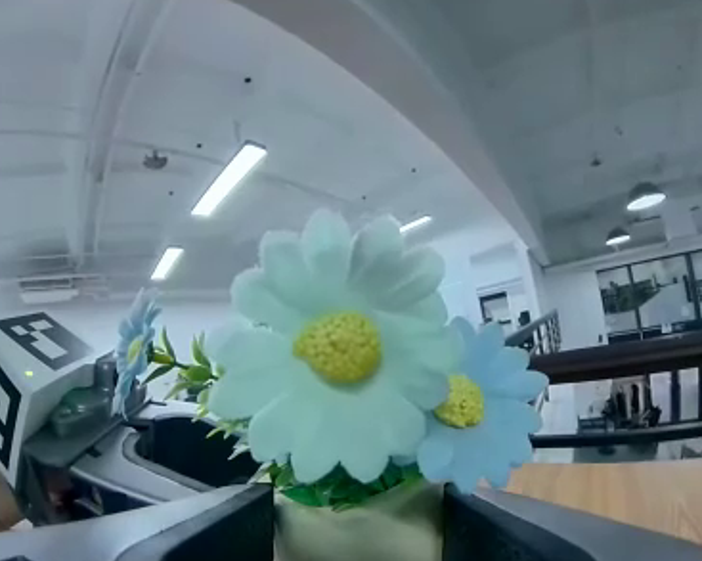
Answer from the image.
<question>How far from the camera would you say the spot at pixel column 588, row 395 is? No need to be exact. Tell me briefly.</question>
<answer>The depth is 5.3 m.</answer>
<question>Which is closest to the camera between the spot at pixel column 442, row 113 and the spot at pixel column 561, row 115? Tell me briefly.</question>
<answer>Should be the spot at pixel column 442, row 113.</answer>
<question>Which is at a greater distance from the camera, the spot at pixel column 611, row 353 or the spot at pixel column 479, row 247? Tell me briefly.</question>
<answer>The farther one is the spot at pixel column 479, row 247.</answer>
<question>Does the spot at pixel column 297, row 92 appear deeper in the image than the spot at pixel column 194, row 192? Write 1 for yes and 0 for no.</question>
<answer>0</answer>
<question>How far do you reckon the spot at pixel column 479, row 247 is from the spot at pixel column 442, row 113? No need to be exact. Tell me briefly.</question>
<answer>About 4.1 m apart.</answer>
